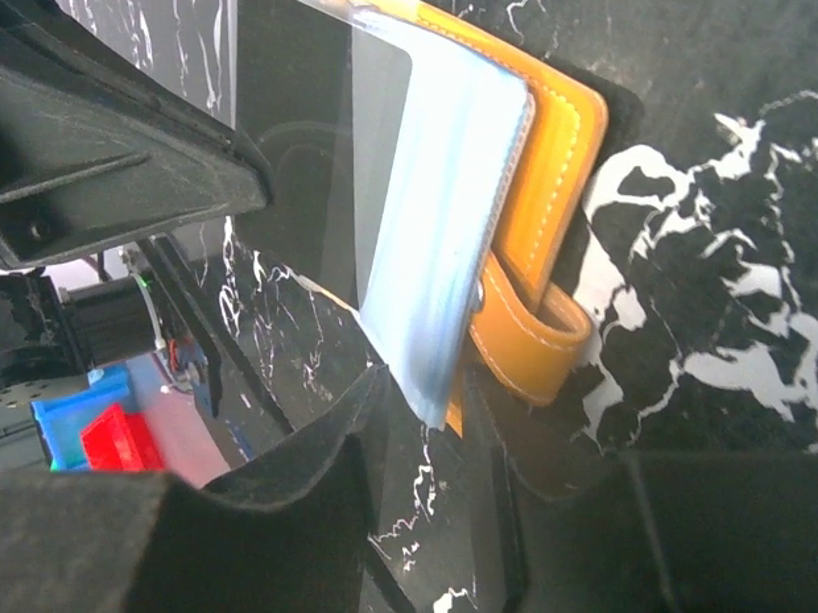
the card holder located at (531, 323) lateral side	right
